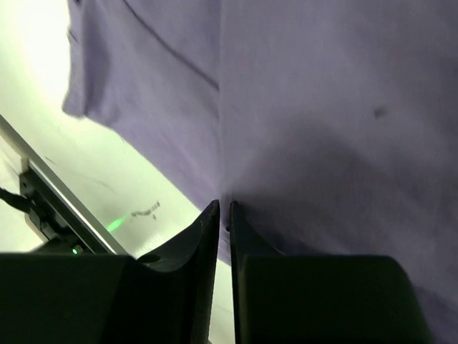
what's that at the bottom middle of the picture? the gripper's two dark fingers
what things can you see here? a piece of fabric, a pale surface, some black equipment with a cable, a small green glow and the dark gripper fingers.
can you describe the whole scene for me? a purplish-grey cloth is spread over a pale surface and fills most of the right side of the view. the dark gripper fingers come in from the bottom, right up by the cloth. off to the left there's a grey edge with some black equipment beyond it, plus a small green glow and a dark mark on the surface.
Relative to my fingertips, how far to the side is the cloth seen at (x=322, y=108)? 1.5 in right
